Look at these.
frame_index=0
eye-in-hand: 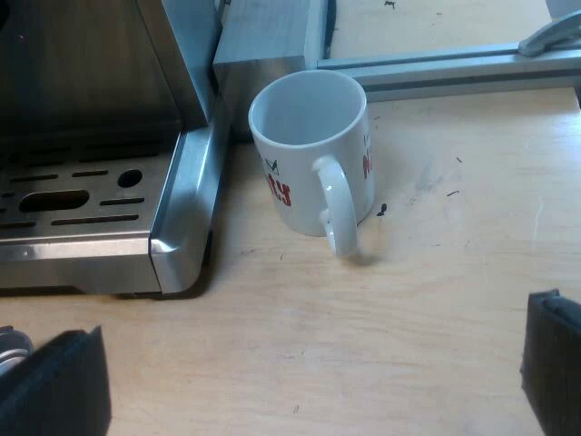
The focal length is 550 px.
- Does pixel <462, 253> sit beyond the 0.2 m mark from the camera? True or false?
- True.
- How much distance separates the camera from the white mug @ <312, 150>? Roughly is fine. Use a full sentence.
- The estimated depth of the white mug @ <312, 150> from the camera is 0.35 m.
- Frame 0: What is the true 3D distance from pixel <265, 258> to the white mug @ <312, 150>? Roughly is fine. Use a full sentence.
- Going straight from pixel <265, 258> to the white mug @ <312, 150> covers 0.11 m.
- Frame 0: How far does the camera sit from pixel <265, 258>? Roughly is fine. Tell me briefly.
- Judging by eye, pixel <265, 258> is 0.42 m from the camera.
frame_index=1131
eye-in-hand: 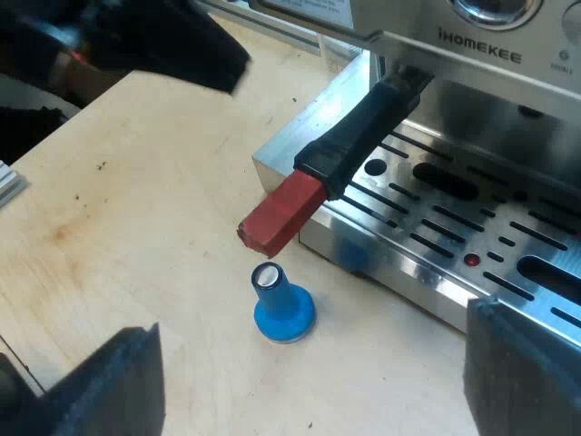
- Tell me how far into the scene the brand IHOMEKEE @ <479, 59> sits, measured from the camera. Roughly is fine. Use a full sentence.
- The brand IHOMEKEE @ <479, 59> lies at roughly 0.25 m from the camera.
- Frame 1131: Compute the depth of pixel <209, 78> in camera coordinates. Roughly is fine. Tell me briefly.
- The scene depth at pixel <209, 78> is 0.30 m.
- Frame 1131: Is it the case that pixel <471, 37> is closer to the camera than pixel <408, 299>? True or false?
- True.
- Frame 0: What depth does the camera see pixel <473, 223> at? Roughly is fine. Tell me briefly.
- Pixel <473, 223> sits 0.41 m from the camera.
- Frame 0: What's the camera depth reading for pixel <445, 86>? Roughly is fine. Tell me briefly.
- The range from the camera to pixel <445, 86> is 0.49 m.
